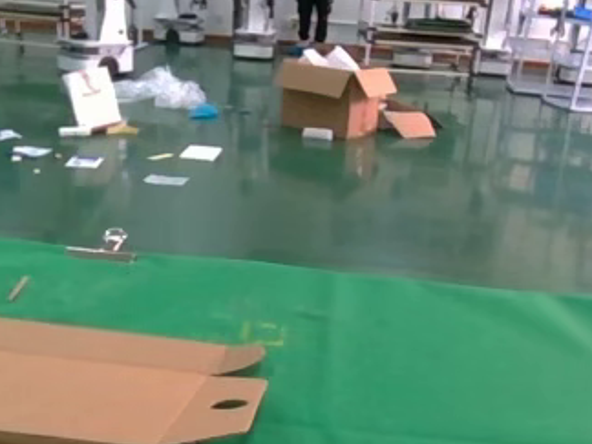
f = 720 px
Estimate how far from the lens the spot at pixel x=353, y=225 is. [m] 3.058 m.
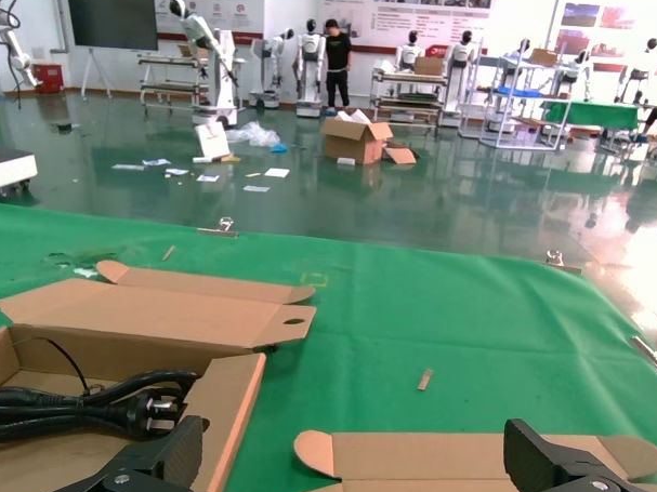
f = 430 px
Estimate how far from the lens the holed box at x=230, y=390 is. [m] 0.338 m.
